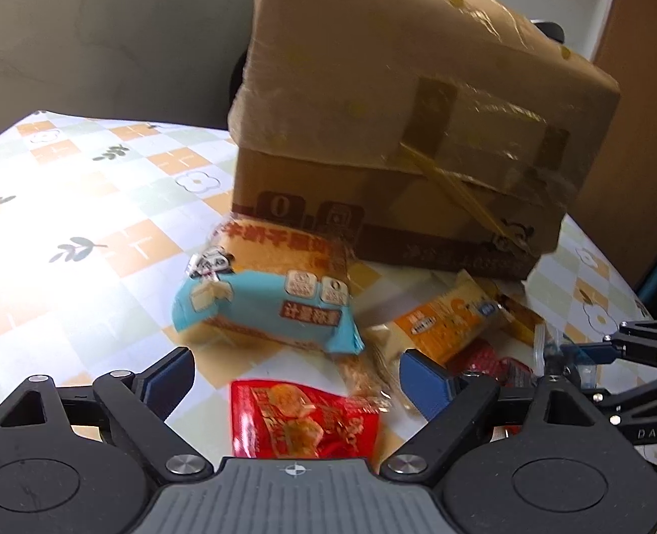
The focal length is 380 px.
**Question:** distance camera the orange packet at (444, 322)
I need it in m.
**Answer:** 0.244

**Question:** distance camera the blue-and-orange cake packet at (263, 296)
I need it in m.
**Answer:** 0.221

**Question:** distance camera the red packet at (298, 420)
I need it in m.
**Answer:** 0.175

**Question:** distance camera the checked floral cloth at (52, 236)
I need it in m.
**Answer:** 0.265

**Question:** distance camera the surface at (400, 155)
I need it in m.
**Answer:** 0.260

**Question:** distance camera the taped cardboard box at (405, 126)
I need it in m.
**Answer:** 0.244

